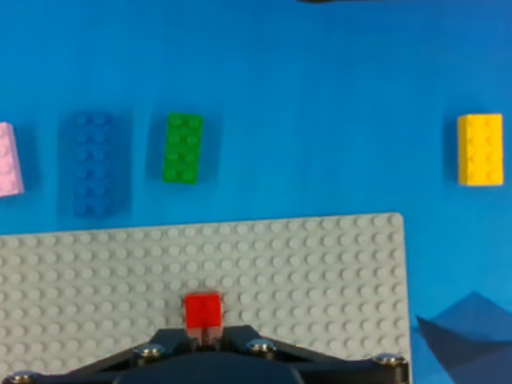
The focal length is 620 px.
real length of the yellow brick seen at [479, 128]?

Roughly 1.3 inches

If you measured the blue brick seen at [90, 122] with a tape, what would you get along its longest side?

Roughly 1.9 inches

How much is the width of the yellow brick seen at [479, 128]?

Roughly 0.7 inches

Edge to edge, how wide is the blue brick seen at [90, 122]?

Roughly 0.7 inches

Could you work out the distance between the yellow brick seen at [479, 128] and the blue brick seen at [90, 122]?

Roughly 7.1 inches

